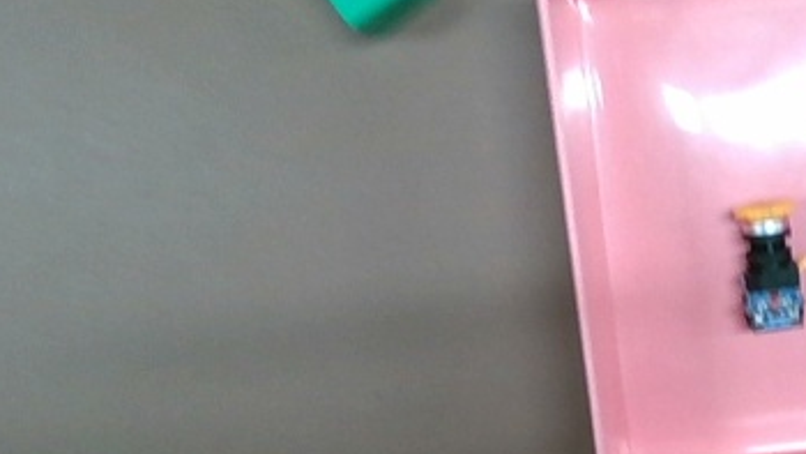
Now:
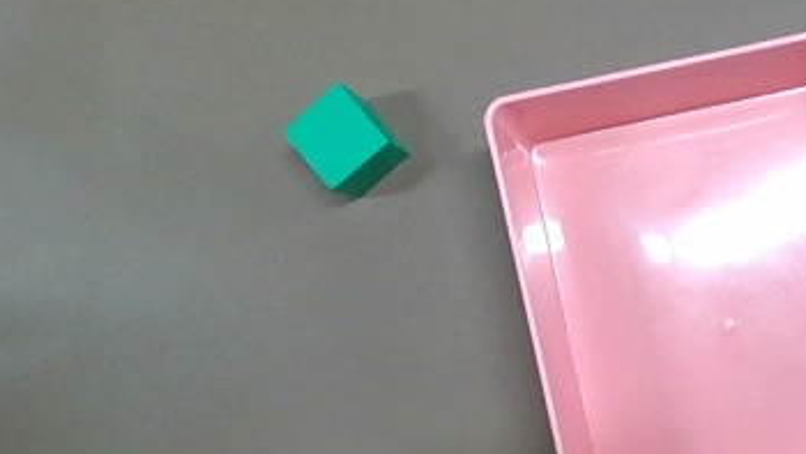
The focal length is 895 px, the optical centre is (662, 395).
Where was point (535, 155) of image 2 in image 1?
[583, 8]
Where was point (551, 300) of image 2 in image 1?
[588, 177]
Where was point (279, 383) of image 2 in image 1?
[281, 240]
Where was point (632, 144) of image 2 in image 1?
[694, 4]
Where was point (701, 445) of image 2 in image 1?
[734, 351]
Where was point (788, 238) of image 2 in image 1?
out of view
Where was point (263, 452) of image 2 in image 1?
[261, 314]
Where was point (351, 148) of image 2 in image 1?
out of view
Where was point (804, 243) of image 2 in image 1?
out of view
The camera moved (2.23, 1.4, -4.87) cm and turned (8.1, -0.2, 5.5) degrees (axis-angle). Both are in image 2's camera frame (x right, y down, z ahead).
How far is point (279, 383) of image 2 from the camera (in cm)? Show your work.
Same point in image 1: (281, 240)
Lens distortion: small
Corrected for the turn = (281, 240) rotated by (-8.1, 0.2, -5.5) degrees = (282, 404)
Disparity in y = 404 − 383 = 21 px
Pixels from centre = 404 − 395 = 9 px
Depth = (focal length × move down − pixels from centre × move ahead) ÷ disparity = (895 × 1.4 − 9 × (-4.87)) ÷ 21 = (1253 − (-43.83)) ÷ 21 = 1296.83 ÷ 21 = 61.8 cm
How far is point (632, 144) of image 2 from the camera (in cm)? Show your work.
Same point in image 1: (694, 4)
Lens distortion: small
Corrected for the turn = (694, 4) rotated by (-8.1, 0.2, -5.5) degrees = (666, 145)
Disparity in x = 666 − 632 = 34 px
Pixels from centre = 666 − 662 = 4 px
Depth = (focal length × move right − pixels from centre × move ahead) ÷ disparity = (895 × 2.23 − 4 × (-4.87)) ÷ 34 = (1995.85 − (-19.48)) ÷ 34 = 2015.33 ÷ 34 = 59.3 cm
